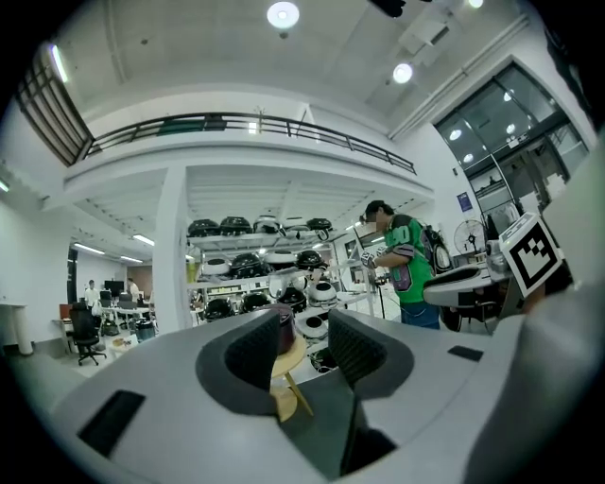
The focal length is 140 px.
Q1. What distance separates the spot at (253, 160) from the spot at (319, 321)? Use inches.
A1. Roughly 77.9 inches

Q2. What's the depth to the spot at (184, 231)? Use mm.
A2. Roughly 1134 millimetres

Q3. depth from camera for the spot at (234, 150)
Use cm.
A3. Roughly 139.9 centimetres

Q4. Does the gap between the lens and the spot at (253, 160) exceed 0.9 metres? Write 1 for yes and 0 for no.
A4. 1

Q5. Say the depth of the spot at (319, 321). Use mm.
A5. Roughly 1475 millimetres

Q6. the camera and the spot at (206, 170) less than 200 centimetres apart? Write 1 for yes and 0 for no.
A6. 1

